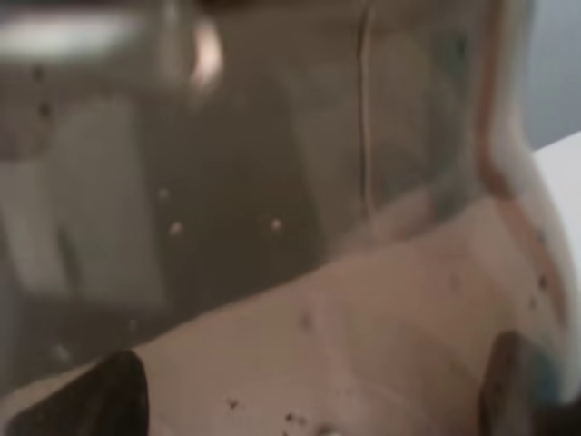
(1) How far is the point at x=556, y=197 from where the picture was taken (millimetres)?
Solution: Roughly 333mm.
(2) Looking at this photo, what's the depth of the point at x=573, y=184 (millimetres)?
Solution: Roughly 343mm.
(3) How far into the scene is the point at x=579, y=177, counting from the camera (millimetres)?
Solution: Roughly 349mm.
